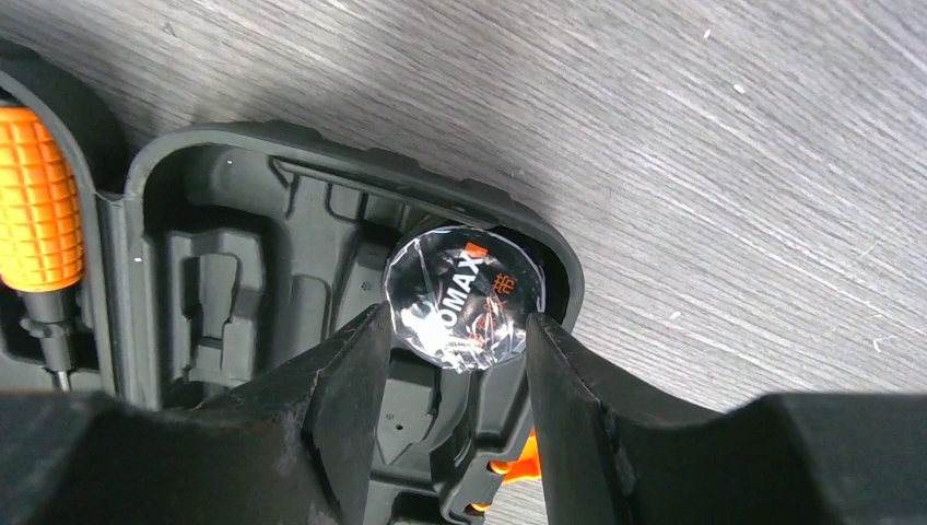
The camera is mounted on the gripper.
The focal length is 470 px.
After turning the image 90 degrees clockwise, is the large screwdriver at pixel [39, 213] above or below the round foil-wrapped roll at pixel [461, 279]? Above.
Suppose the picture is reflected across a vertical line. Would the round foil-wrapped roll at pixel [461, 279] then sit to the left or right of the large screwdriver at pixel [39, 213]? Left.
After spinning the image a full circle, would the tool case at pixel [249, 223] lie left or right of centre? Left.
